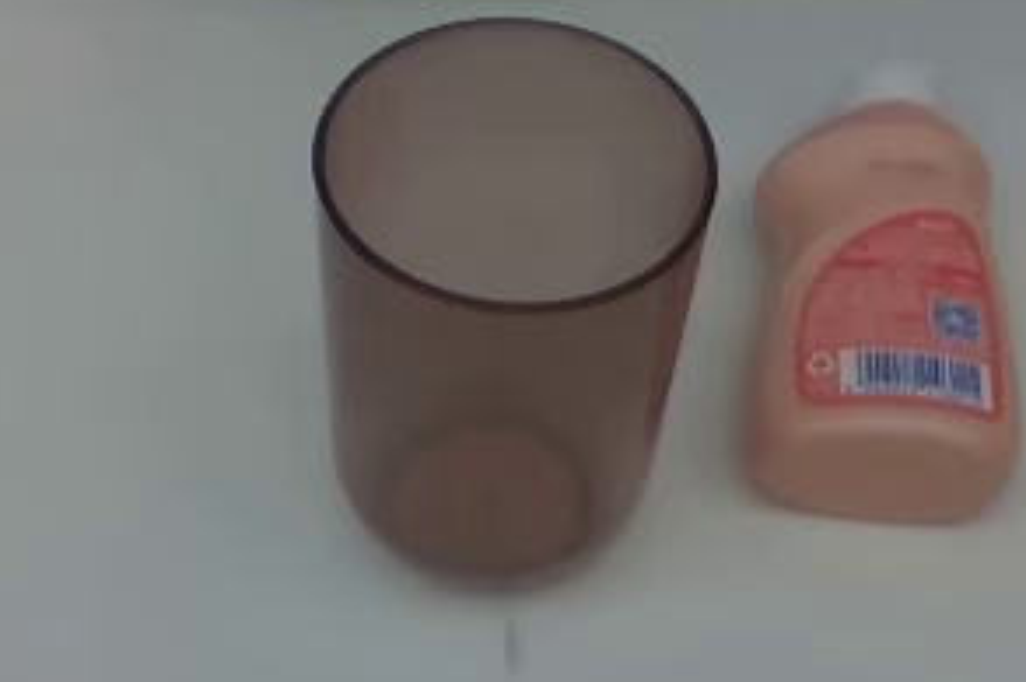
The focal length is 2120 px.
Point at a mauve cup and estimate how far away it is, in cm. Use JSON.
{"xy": [513, 169], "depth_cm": 37.6}
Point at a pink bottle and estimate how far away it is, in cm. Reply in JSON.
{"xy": [884, 396], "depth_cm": 41.6}
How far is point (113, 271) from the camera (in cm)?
46.6
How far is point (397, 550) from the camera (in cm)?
41.8
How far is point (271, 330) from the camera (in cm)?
45.9
